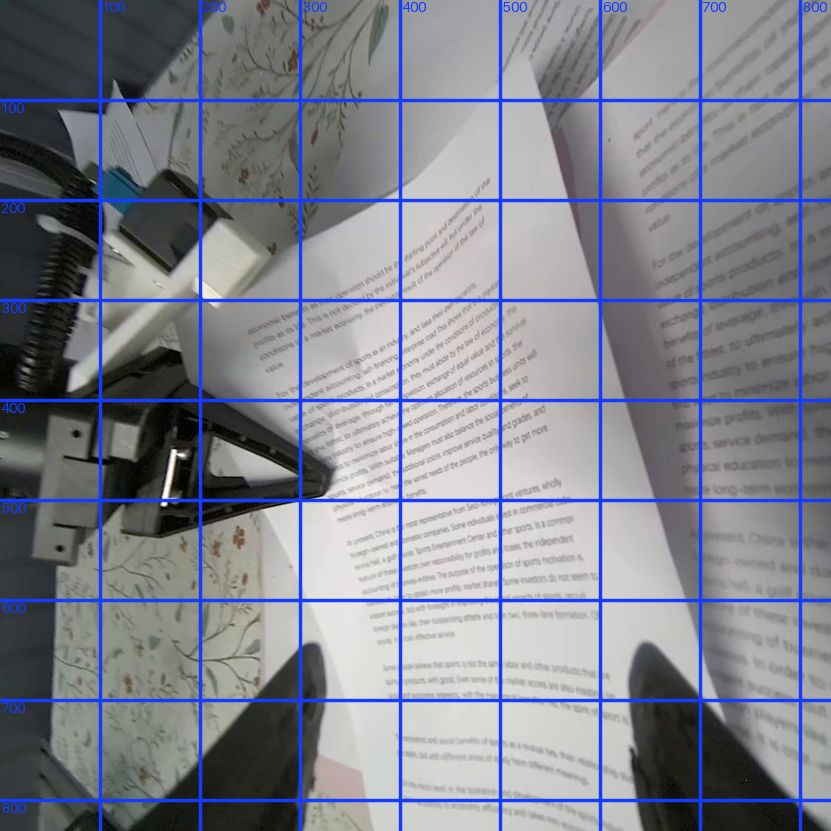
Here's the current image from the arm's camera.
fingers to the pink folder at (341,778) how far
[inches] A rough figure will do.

10

